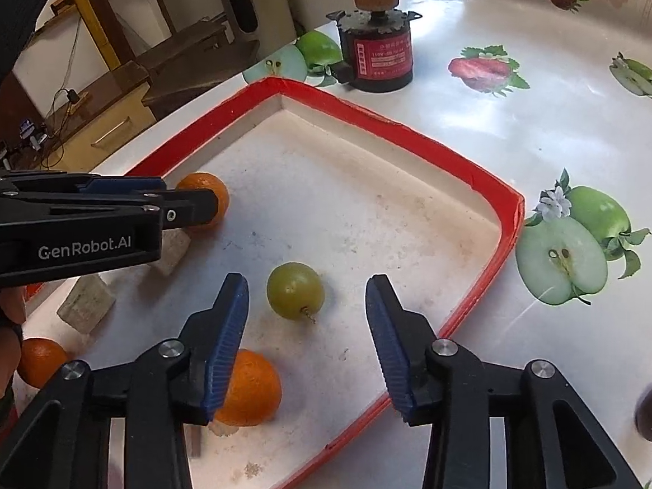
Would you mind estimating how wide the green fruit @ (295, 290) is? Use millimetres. 26 mm
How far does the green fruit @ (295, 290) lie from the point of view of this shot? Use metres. 0.146 m
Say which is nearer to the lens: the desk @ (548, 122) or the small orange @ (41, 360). the small orange
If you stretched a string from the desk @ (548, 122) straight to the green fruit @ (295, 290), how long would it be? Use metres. 0.214 m
